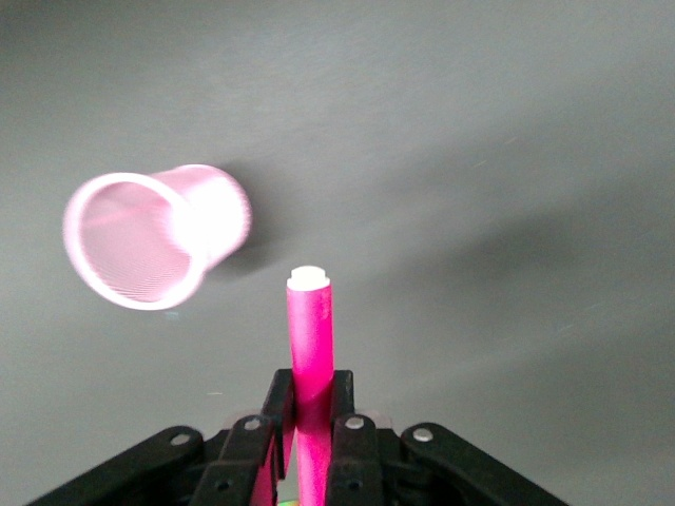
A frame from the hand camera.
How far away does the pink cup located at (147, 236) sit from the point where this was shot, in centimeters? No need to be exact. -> 32 centimeters
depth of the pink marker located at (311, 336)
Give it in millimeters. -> 138 millimeters
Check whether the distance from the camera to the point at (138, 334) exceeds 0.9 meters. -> No
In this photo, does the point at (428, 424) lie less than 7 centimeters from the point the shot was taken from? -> No
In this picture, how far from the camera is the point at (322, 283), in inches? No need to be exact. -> 5 inches
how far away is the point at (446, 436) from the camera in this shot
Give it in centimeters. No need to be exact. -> 11 centimeters
